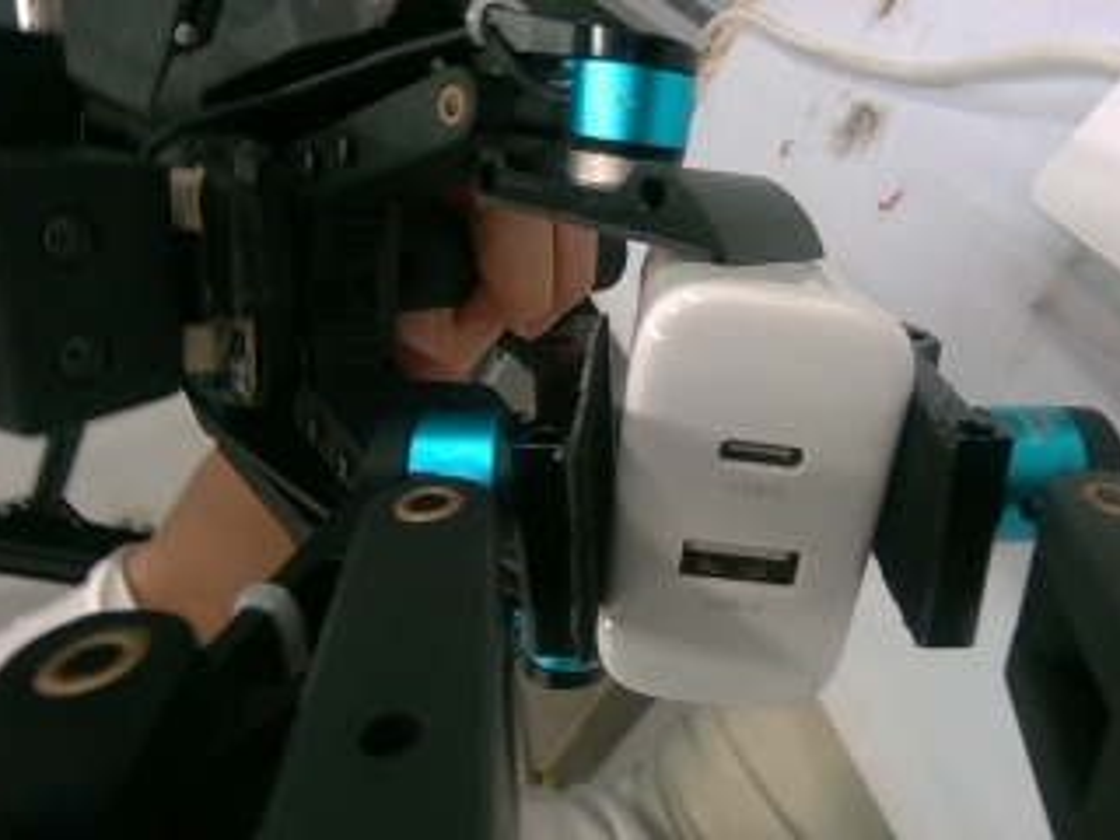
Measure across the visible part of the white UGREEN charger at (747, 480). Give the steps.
Real span ≈ 3.3 cm
Edge pixels: (621, 463), (881, 500)
Span in pixels = √((881 - 621)² + (500 - 463)²) = 263 px
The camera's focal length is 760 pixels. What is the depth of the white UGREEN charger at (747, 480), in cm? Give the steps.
Depth = focal length · real span / span in pixels = 760 · 3.3 / 263 = 9.5 cm
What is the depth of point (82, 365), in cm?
12.1
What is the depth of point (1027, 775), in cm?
18.9
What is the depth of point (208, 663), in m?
0.06
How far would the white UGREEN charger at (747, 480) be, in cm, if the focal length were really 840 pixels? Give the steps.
Depth = focal length · real span / span in pixels = 840 · 3.3 / 263 = 10.5 cm
